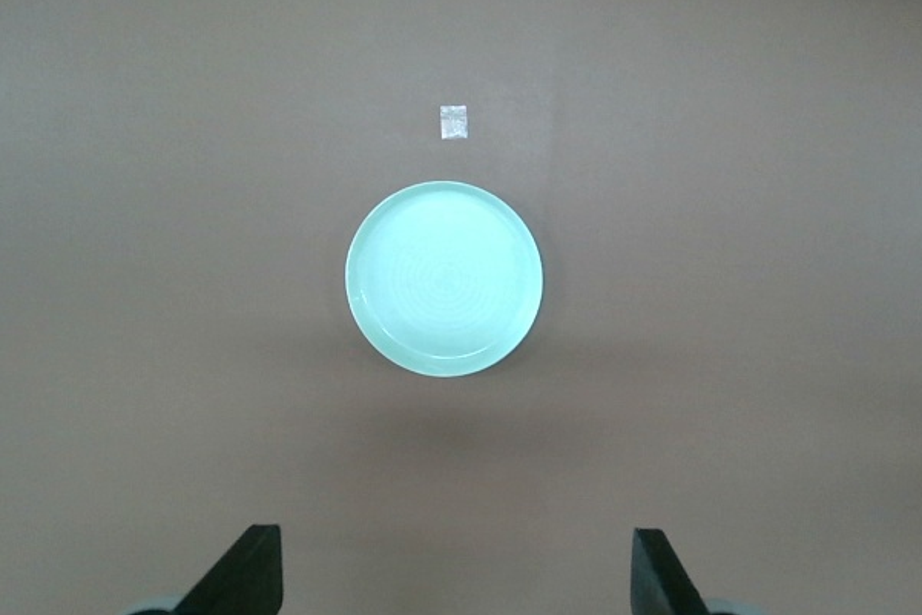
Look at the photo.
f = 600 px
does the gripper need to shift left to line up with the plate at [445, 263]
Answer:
Yes.
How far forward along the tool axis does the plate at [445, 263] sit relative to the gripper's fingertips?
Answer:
16.3 inches.
